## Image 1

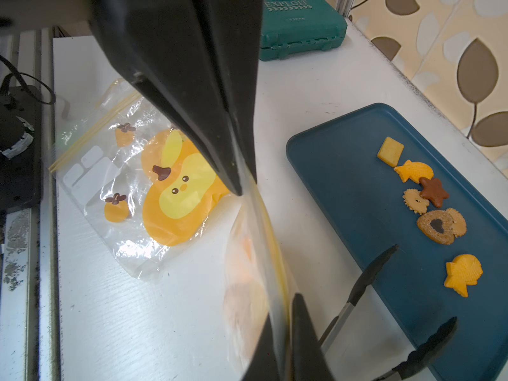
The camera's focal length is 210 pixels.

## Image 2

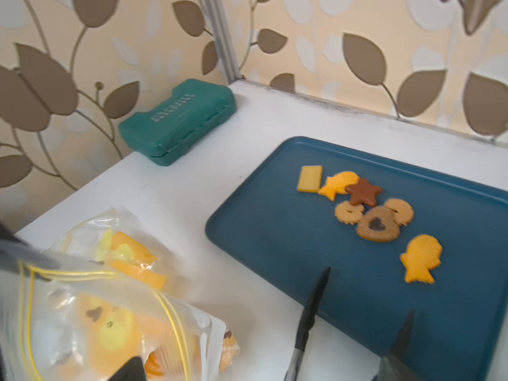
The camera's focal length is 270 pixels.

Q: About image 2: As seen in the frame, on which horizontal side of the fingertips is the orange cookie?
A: Right
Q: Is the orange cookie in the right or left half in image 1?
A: Right
